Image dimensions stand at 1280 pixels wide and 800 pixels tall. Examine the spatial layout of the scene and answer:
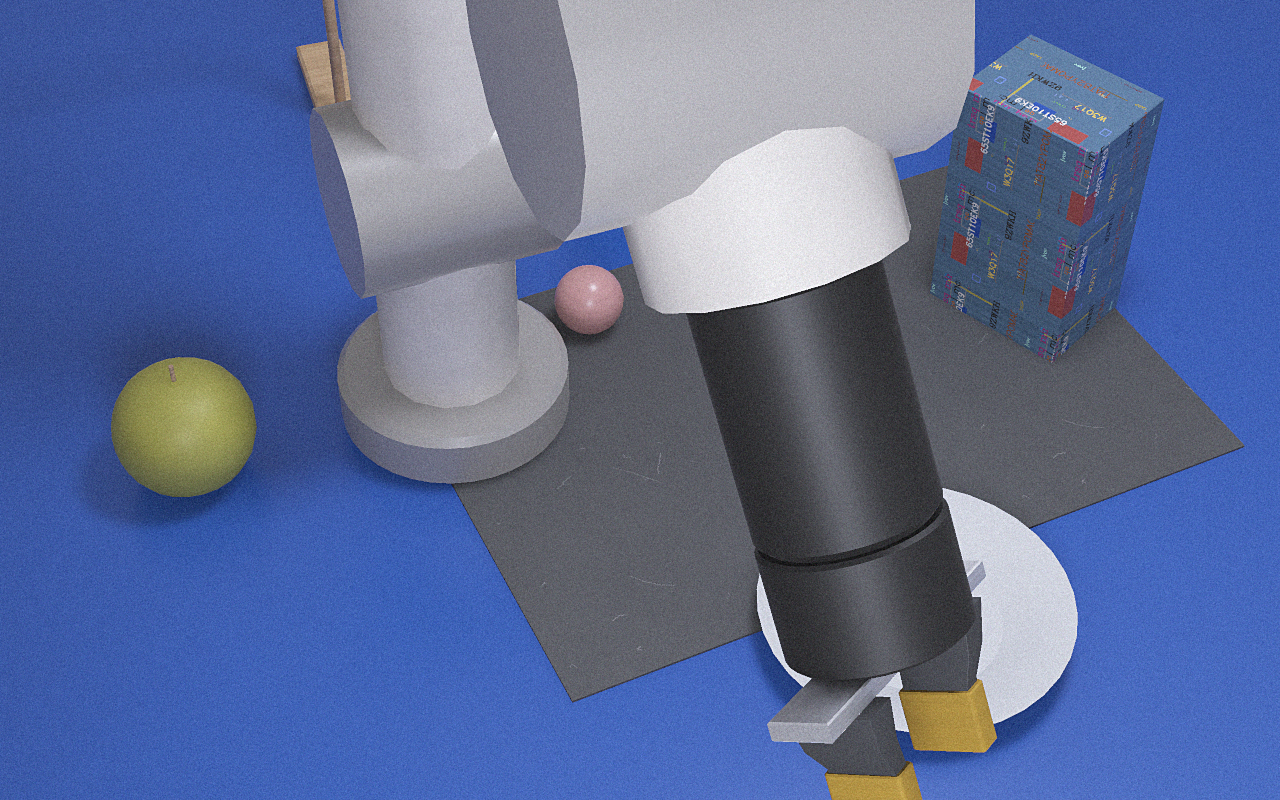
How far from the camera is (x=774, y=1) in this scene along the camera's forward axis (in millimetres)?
484

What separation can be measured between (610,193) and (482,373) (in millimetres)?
585

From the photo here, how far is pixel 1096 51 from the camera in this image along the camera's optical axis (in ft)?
4.53

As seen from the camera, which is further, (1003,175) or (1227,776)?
(1003,175)

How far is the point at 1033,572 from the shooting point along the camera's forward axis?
1034 millimetres

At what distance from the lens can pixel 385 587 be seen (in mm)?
1044

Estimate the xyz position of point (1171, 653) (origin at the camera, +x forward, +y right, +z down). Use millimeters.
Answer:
(1017, 267, 127)

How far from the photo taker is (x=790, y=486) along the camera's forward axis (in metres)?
0.54

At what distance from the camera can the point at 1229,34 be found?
1.39 m

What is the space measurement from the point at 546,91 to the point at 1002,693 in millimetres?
565

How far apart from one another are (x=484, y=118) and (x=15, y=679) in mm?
362

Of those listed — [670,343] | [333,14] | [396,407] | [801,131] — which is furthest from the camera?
[333,14]

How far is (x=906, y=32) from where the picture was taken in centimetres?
49.8

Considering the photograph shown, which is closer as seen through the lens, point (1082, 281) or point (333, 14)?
point (1082, 281)

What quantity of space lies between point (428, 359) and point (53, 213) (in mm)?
331

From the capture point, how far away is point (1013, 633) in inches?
39.95

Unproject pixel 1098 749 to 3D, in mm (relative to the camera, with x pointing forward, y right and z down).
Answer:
(975, 221, 168)

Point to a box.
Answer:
(1043,195)
